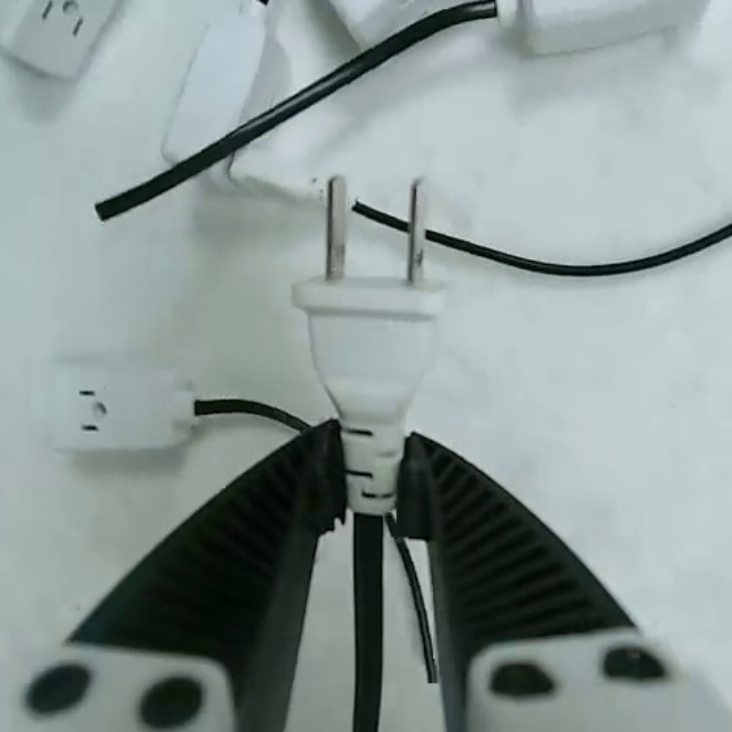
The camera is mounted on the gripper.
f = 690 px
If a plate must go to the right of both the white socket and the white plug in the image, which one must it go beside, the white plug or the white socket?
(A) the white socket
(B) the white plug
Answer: (B)
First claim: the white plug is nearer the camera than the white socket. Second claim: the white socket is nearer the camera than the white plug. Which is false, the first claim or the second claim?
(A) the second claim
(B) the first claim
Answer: (A)
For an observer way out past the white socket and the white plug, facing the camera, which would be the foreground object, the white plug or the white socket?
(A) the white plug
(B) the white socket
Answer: (B)
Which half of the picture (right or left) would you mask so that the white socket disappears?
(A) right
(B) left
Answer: (B)
